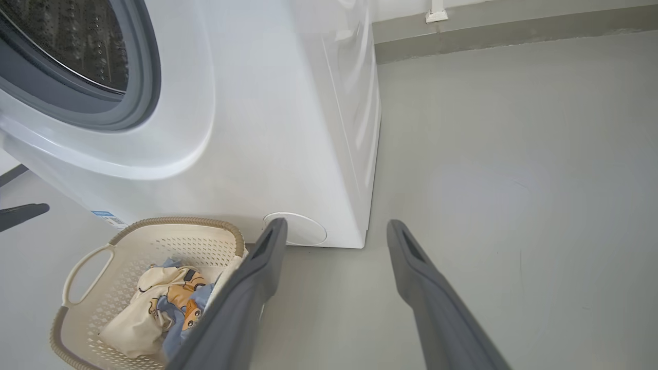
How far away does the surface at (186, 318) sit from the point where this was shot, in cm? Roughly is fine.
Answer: Roughly 36 cm.
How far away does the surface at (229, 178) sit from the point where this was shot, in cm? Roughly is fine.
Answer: Roughly 34 cm.
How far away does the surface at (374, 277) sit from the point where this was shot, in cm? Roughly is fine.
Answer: Roughly 41 cm.
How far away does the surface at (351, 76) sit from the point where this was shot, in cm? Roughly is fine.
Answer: Roughly 33 cm.
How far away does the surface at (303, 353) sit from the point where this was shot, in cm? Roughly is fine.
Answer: Roughly 37 cm.
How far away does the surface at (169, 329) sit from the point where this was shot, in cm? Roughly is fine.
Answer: Roughly 39 cm.
